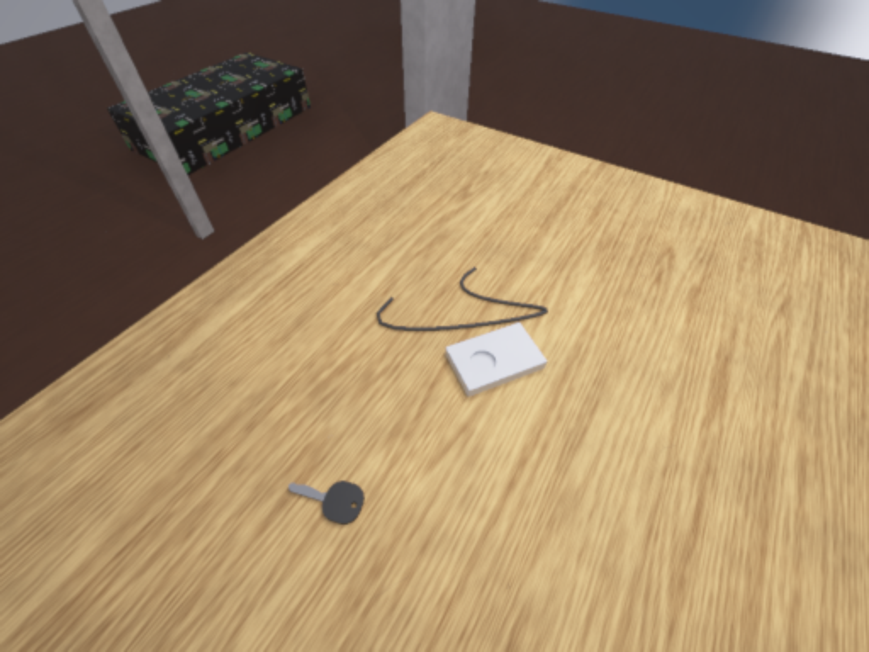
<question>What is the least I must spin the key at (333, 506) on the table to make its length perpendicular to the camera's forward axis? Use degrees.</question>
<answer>16 degrees</answer>
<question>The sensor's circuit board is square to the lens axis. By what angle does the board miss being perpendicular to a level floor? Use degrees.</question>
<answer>51 degrees</answer>
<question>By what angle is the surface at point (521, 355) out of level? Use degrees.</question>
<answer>0 degrees</answer>
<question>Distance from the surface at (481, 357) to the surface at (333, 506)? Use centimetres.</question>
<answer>16.5 cm</answer>
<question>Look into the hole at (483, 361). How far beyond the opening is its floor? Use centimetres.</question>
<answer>0.4 cm</answer>
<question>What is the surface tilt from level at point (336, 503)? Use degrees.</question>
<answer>0 degrees</answer>
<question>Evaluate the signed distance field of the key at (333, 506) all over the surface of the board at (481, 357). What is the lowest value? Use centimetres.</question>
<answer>11.0 cm</answer>
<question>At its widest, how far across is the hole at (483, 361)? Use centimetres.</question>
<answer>2.2 cm</answer>
